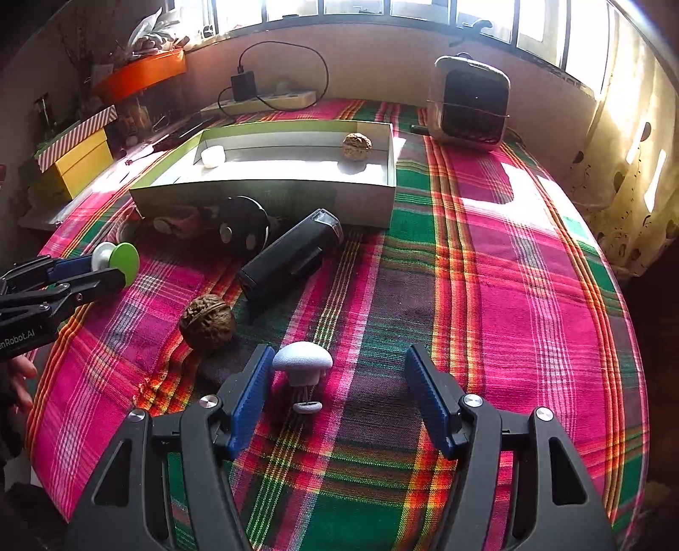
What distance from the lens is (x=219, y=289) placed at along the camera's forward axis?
15.1 centimetres

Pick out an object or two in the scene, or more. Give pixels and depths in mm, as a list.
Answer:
- open box (263,193): 173 mm
- walnut (207,322): 113 mm

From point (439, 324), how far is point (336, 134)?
237mm

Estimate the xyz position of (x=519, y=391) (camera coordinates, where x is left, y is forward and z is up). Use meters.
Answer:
(-0.097, 0.105, -0.057)

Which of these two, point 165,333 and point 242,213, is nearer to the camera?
point 165,333

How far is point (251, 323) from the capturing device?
0.448 feet

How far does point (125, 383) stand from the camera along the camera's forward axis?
0.353 feet

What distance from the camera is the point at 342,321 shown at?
0.450 feet

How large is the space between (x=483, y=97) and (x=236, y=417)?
0.39 meters

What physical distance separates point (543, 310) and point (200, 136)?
0.40 m

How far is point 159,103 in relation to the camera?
41.8 centimetres

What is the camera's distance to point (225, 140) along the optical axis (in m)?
0.28

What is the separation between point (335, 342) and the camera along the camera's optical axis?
5.11 inches

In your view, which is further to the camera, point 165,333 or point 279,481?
point 165,333

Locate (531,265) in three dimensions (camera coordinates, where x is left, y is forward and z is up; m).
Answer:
(-0.149, 0.161, 0.014)

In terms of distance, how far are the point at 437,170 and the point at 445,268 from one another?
0.15m

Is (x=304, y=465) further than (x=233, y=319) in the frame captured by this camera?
No

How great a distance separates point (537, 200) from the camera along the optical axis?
22.7 cm
